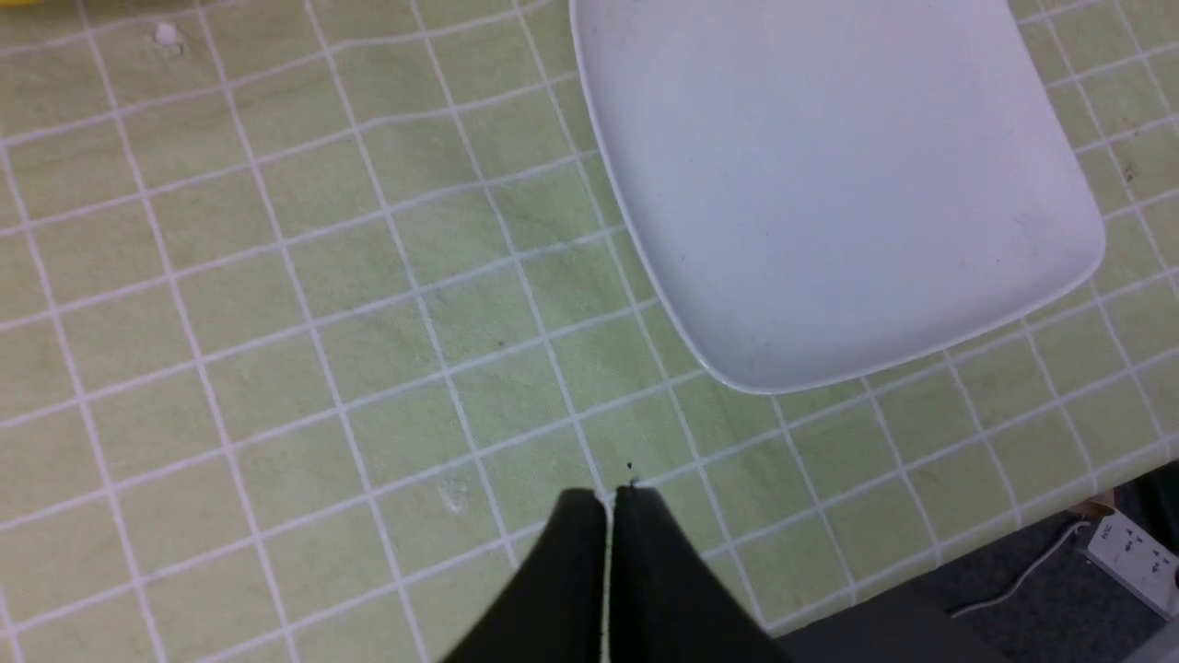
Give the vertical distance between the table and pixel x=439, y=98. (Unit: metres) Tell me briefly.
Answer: Its height is 0.000 metres.
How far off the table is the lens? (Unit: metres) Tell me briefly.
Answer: The camera is at 0.378 metres.
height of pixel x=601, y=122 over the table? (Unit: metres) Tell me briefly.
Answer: Its height is 0.018 metres.
